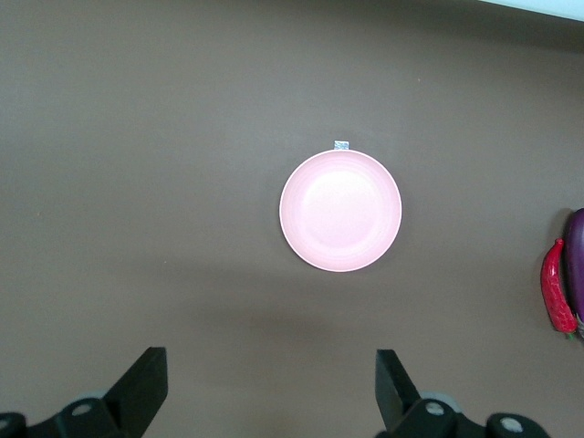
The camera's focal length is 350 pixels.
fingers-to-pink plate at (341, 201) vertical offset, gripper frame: Up by 6 centimetres
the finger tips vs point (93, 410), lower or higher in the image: Higher
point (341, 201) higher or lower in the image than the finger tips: Higher
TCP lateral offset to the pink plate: Right by 9 centimetres
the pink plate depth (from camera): 59 centimetres
